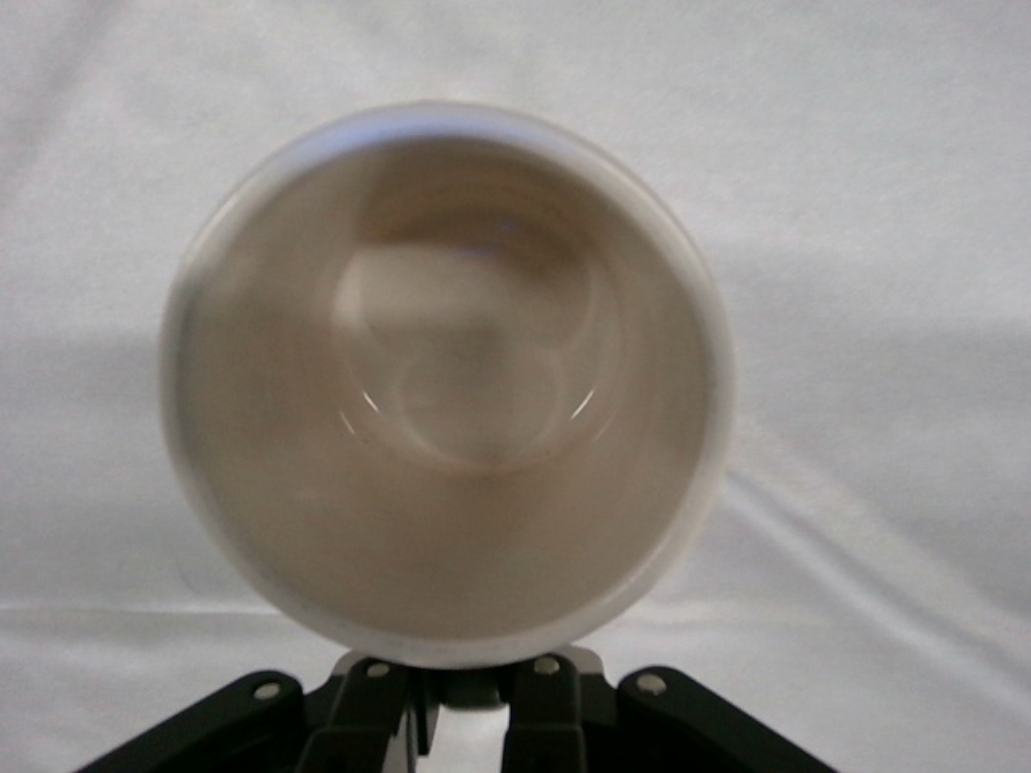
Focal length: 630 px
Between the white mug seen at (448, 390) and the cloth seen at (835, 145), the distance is 15.4 cm.
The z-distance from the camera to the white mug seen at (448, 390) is 18.3 cm.
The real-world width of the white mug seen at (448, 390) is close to 12.6 cm.
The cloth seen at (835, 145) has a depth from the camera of 20.8 cm.
